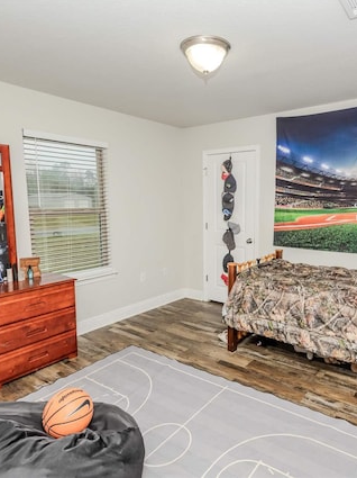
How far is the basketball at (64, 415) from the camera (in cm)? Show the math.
Opposite edges: (42, 413), (93, 413)
Actual size ~ 27.5 cm
Size in the image = 93 - 42 = 51 px
Focal length ~ 320 px
Distance from the camera = focal length * actual size / size in the image = 320 * 27.5 / 51 = 172.5 cm
